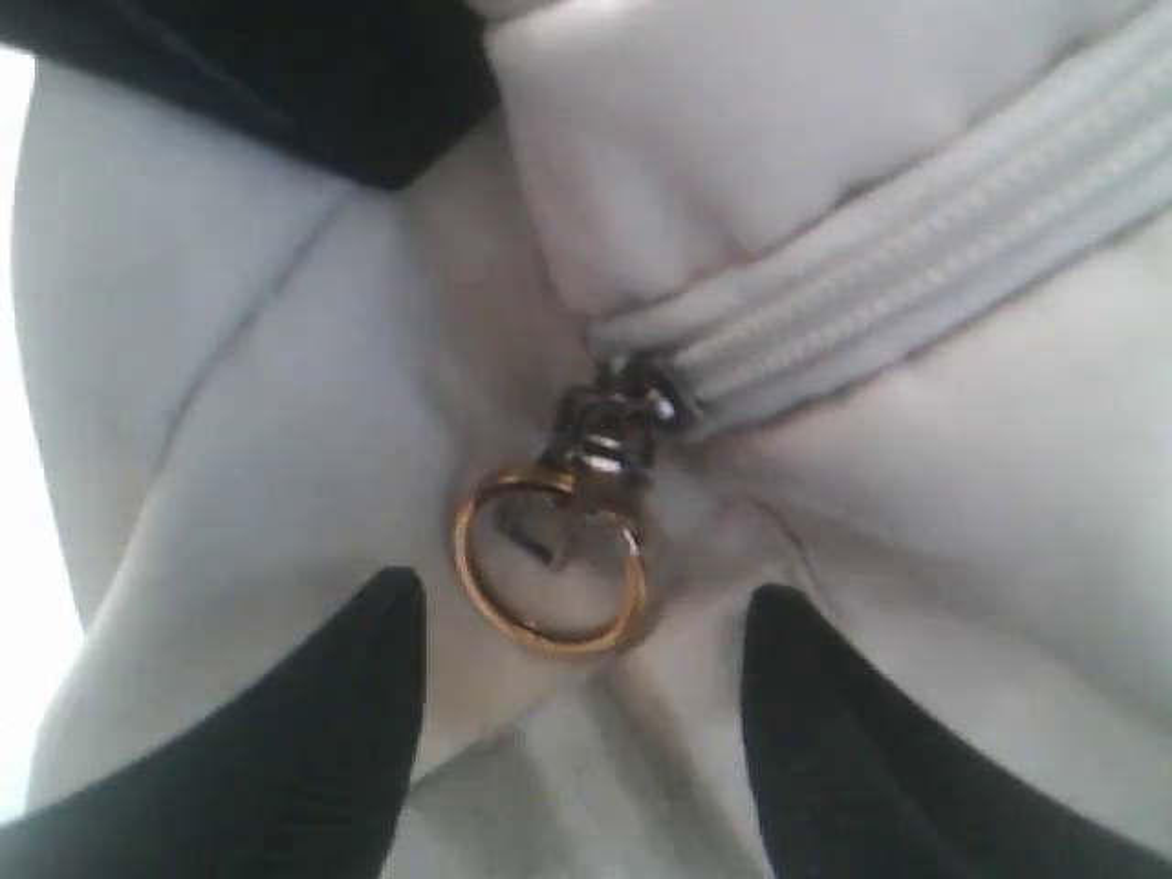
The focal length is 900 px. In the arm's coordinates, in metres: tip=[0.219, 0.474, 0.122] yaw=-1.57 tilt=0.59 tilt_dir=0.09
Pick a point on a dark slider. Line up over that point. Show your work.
Dark slider: pixel (614, 431)
Spot straight below the gripper: (579, 641)
Error right in the picture ≈ 0.005 m
Error up in the picture ≈ 0.024 m
Picture right, in the arm's axes = (cos(yaw), sin(yaw)) = (cos(-1.57), sin(-1.57)) = (0.001, -1.000)
Picture up, in the arm's axes = (-sin(yaw), cos(yaw)) = (1.000, 0.001)
Move = error right × picture right + error up × picture up = 0.005 × (0.001, -1.000) + 0.024 × (1.000, 0.001) = (0.024, -0.005) m
Goal = tip + move = (0.219, 0.474) + (0.024, -0.005) = (0.243, 0.469) m
Distance to move = √(0.024² + (-0.005)²) = 0.025 m
Lined up to begin with (within 0.02 m)? 0.025 ≥ 0.02, so no
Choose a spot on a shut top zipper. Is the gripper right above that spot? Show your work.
Shut top zipper: pixel (916, 275)
Spot straight below the gripper: (579, 641)
Error right in the picture ≈ 0.035 m
Error up in the picture ≈ 0.037 m
Picture right, in the arm's axes = (cos(yaw), sin(yaw)) = (cos(-1.57), sin(-1.57)) = (0.001, -1.000)
Picture up, in the arm's axes = (-sin(yaw), cos(yaw)) = (1.000, 0.001)
Move = error right × picture right + error up × picture up = 0.035 × (0.001, -1.000) + 0.037 × (1.000, 0.001) = (0.037, -0.035) m
Goal = tip + move = (0.219, 0.474) + (0.037, -0.035) = (0.256, 0.439) m
Distance to move = √(0.037² + (-0.035)²) = 0.051 m
Lined up (within 0.02 m)? 0.051 ≥ 0.02, so no
